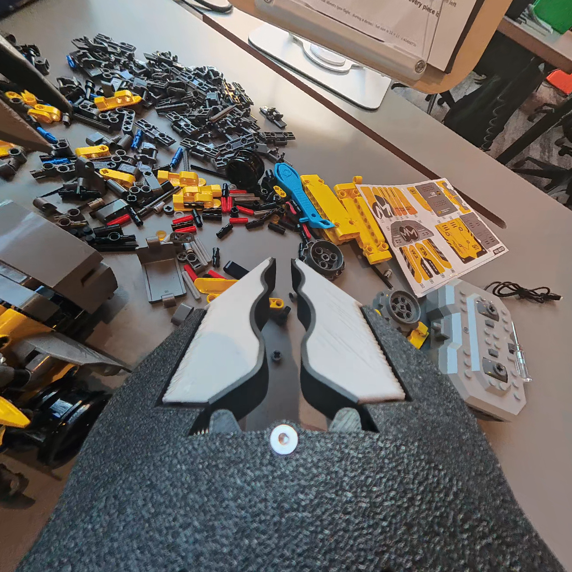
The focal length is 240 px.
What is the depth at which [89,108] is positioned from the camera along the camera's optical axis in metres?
0.21

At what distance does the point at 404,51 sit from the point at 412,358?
1.233 feet

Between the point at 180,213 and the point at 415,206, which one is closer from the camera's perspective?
the point at 180,213

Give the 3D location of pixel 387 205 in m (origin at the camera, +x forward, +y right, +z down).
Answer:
(0.260, 0.110, -0.087)

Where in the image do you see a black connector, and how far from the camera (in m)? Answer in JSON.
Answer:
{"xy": [275, 356], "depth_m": 0.170}

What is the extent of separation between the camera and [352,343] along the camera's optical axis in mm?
80

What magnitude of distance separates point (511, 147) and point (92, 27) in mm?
1992

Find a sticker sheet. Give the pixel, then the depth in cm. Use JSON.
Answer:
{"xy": [433, 232], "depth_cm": 27.8}

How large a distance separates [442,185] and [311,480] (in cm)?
39.5

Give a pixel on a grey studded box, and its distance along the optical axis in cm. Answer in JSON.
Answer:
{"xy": [476, 346], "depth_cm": 17.5}

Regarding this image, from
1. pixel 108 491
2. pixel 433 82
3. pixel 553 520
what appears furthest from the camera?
pixel 433 82

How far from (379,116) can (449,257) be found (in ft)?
0.83

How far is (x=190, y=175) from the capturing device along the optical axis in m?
0.21

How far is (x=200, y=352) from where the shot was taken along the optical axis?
76mm

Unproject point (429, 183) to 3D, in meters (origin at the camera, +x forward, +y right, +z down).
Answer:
(0.321, 0.192, -0.137)

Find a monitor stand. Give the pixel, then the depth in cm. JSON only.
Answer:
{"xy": [325, 58], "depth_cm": 37.9}

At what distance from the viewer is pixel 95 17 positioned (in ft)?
0.93

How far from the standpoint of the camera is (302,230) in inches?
8.77

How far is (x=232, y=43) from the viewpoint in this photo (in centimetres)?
34.3

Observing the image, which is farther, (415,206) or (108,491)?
(415,206)

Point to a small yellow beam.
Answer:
(275, 301)

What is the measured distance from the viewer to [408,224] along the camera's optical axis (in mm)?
269

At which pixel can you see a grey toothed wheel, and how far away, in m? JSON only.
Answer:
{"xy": [325, 255], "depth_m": 0.209}
